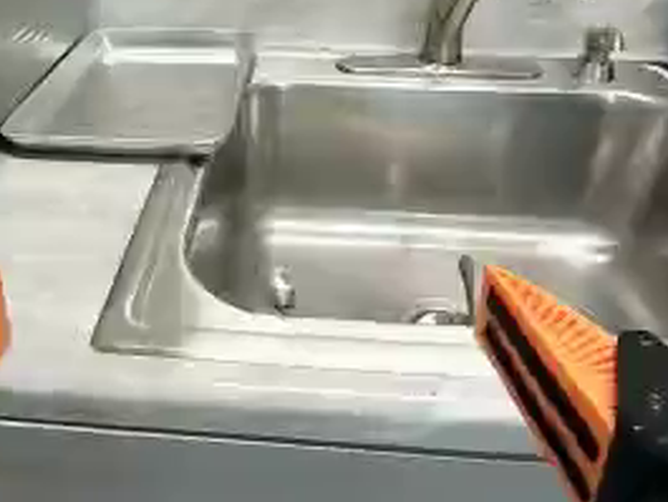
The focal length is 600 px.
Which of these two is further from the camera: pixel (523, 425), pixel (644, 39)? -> pixel (644, 39)
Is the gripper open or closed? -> It is open.
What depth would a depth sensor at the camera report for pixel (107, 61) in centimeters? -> 76.7 centimetres
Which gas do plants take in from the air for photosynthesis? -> Carbon dioxide
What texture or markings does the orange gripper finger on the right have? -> It has a row of thin ridges on its upper face and dark slots along its side.
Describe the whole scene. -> A shiny metal sink is set into a pale grey counter, with the base of a faucet behind it. A silver rectangular tray rests at the left of the sink. Orange gripper fingers show at the left and right of the view.
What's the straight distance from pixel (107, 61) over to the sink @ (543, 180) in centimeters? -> 60.4 centimetres
